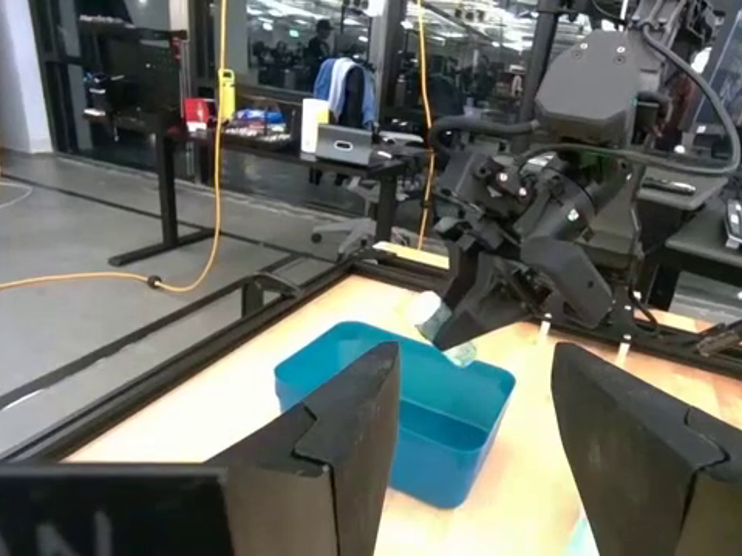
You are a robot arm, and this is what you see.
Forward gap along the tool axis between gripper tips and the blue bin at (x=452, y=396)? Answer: The along-axis distance from the fingertips to the blue bin at (x=452, y=396) works out to 327 millimetres.
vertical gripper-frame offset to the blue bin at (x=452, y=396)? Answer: In the wrist camera image, the vertical offset of the blue bin at (x=452, y=396) from the gripper's pointing line is 217 millimetres down.
